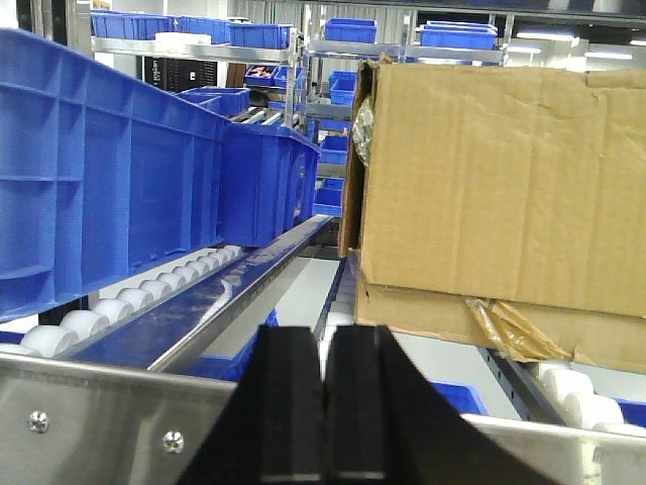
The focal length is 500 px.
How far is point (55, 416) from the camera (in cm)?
21.0
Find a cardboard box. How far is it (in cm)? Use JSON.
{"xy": [505, 191], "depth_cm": 34.3}
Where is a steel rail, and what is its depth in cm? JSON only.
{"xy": [111, 423], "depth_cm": 20.5}
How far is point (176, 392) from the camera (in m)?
0.20
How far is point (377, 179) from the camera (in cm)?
36.1
